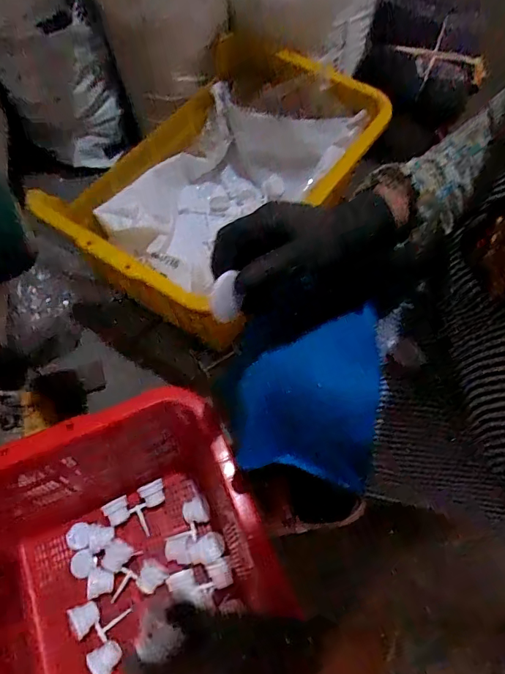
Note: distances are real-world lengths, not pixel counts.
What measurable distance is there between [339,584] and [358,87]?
0.979 m

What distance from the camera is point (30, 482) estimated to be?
63.0cm

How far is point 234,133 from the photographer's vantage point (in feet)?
3.612

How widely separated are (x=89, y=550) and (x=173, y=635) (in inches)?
17.61

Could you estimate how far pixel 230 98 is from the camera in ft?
3.455

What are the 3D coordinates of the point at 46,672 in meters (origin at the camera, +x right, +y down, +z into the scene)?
(-0.327, 0.532, 0.693)

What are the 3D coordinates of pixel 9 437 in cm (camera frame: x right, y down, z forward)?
(-45.2, 18.6, 81.5)

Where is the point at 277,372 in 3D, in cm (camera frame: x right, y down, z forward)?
(2.7, 3.7, 45.9)

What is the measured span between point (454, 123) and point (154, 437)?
3.410 feet

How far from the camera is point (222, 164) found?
1.130 meters

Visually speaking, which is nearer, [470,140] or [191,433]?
[470,140]

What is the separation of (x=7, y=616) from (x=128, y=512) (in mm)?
233

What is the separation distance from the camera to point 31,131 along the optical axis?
1223 millimetres

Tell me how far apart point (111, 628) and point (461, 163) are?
816mm

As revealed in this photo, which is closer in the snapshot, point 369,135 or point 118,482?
point 118,482

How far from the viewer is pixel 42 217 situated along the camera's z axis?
0.777 meters

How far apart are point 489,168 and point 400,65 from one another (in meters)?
0.815

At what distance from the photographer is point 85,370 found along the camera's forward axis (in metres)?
0.959

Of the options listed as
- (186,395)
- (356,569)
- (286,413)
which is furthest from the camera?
(356,569)

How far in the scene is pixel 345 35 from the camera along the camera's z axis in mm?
967

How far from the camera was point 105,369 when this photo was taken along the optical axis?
97.7cm

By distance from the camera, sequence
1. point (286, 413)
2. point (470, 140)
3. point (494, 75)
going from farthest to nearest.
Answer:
point (494, 75) > point (286, 413) > point (470, 140)
